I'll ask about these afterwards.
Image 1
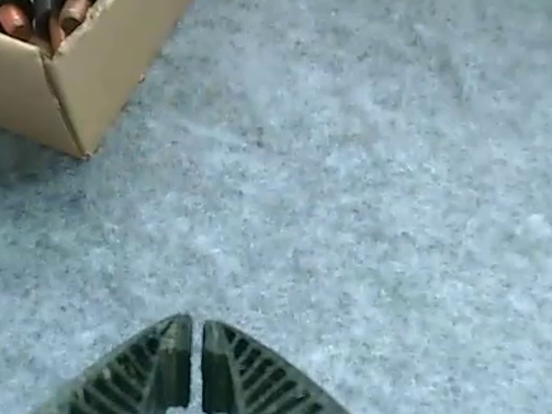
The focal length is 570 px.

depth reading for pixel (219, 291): 0.174 m
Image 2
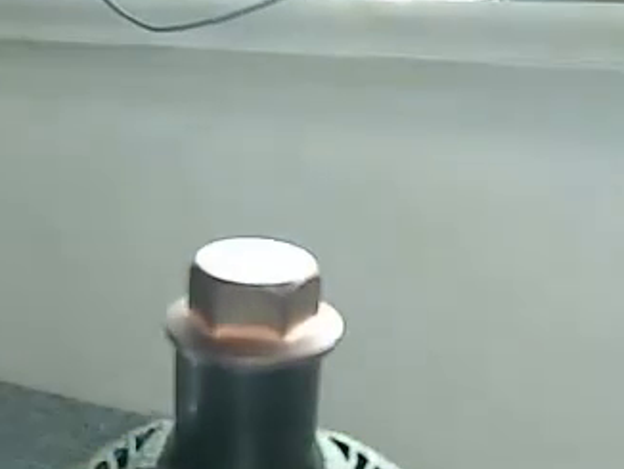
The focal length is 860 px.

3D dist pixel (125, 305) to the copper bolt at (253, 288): 0.543 m
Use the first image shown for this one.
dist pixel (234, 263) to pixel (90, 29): 0.080 m
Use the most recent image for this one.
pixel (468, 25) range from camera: 0.448 m
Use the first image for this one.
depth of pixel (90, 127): 0.184 m
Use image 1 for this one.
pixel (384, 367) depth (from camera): 0.166 m
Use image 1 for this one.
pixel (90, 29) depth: 0.158 m
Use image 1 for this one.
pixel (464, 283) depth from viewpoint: 0.180 m
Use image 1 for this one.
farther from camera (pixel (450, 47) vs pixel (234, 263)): Pixel (450, 47)
